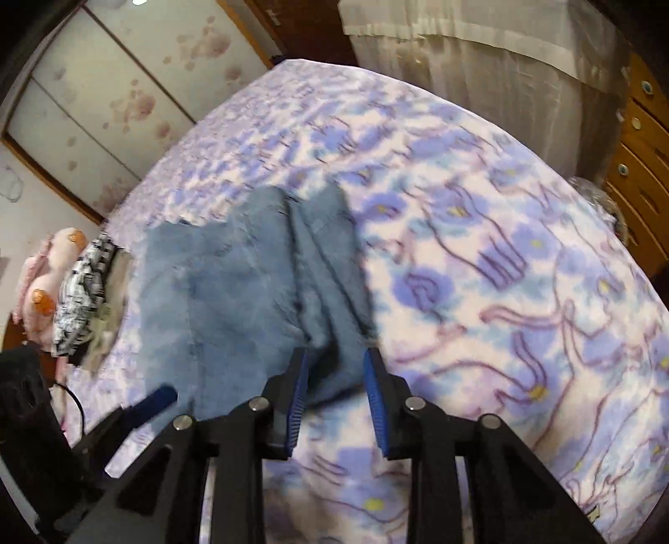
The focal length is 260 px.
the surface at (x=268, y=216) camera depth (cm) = 27.0
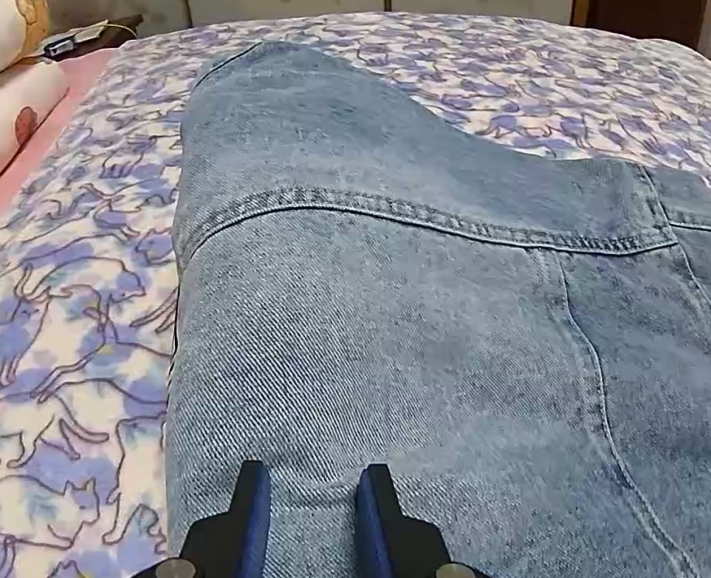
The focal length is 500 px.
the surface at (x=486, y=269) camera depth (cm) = 19.4
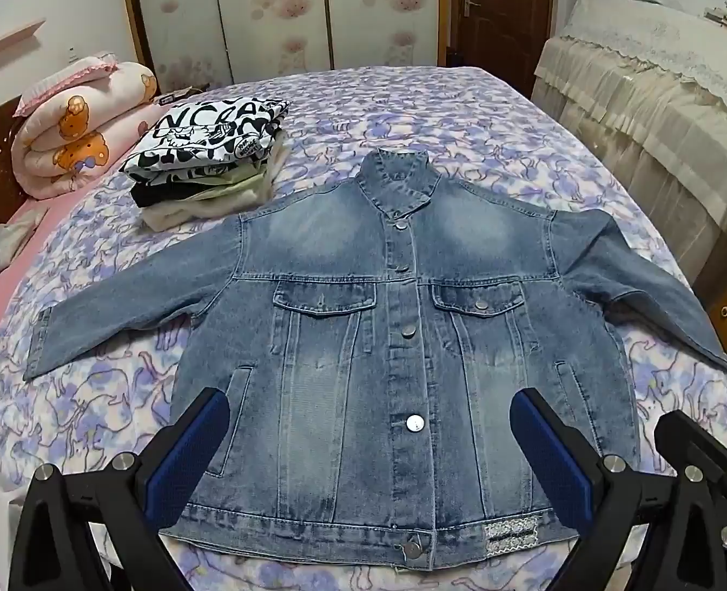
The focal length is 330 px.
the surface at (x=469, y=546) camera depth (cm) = 21.3
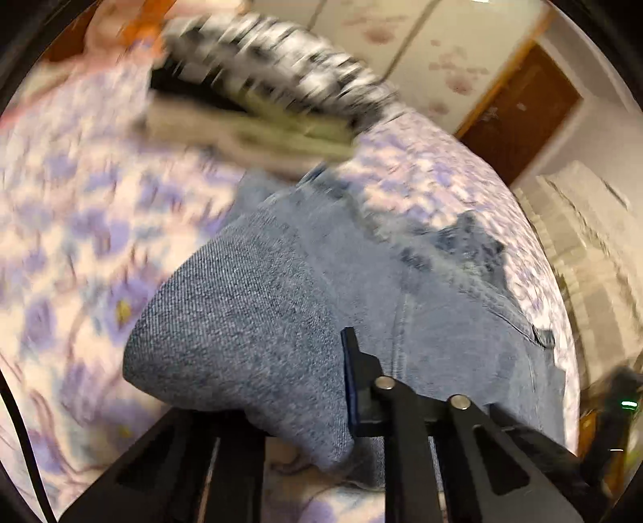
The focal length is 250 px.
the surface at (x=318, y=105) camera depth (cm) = 21.2
